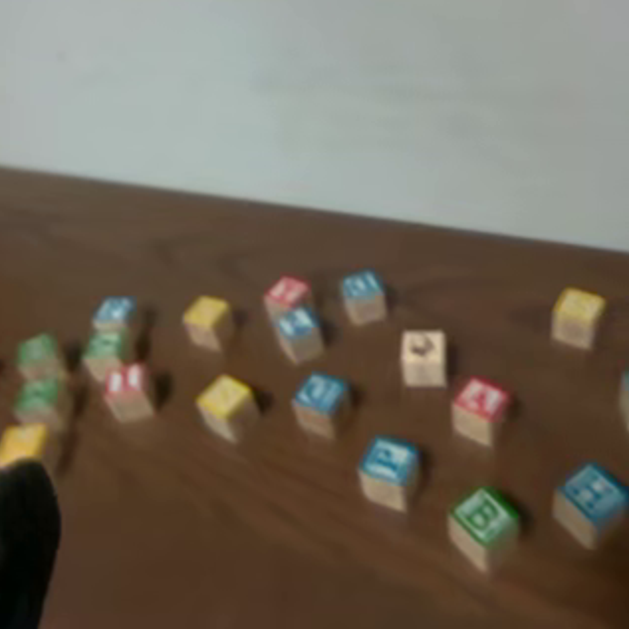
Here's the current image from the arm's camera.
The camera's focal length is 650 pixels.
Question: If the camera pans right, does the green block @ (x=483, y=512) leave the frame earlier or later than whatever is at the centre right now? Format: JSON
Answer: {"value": "later"}

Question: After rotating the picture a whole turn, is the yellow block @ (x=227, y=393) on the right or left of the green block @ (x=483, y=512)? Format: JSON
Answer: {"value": "left"}

